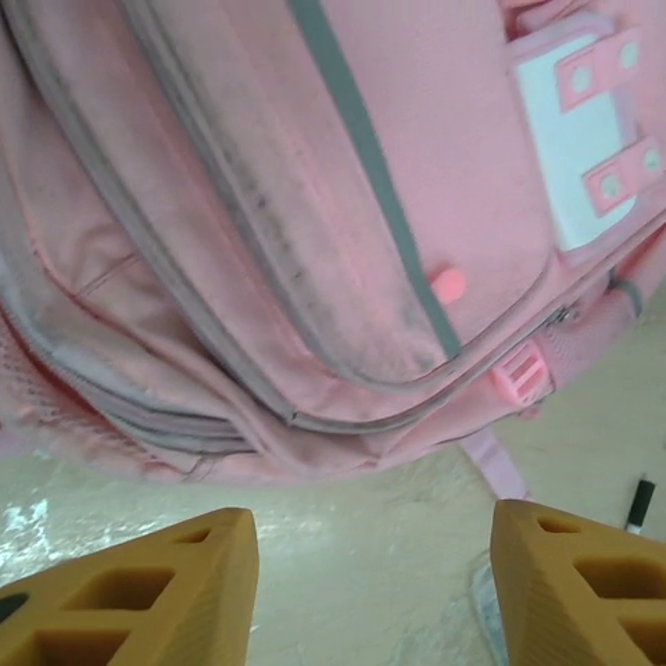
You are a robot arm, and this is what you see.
Question: In gripper-forward terms, how far away is the backpack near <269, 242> from the tips? Give it in centimetres.
Answer: 10.9 cm more.

Question: sideways offset the backpack vs gripper
Give it in centimetres.
Answer: Just about 3.6 cm to the left.

Question: Quick sanity check: is the pink strap near <483, 447> closer than 70 cm to the end effector tips?
Answer: yes

